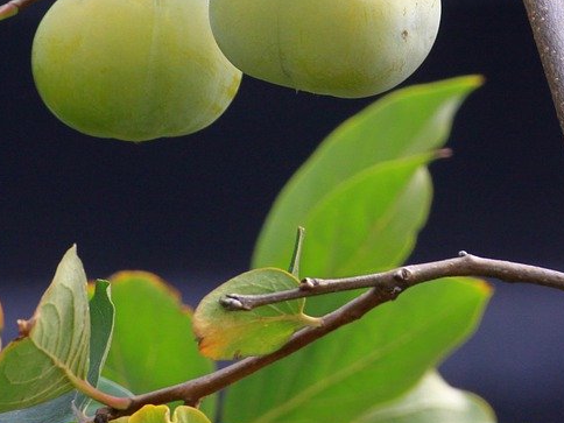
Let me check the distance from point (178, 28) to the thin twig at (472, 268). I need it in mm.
151 mm
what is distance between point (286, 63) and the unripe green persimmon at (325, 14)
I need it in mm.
21 mm
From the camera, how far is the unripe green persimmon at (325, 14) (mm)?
587 mm
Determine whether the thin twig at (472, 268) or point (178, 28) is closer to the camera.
the thin twig at (472, 268)
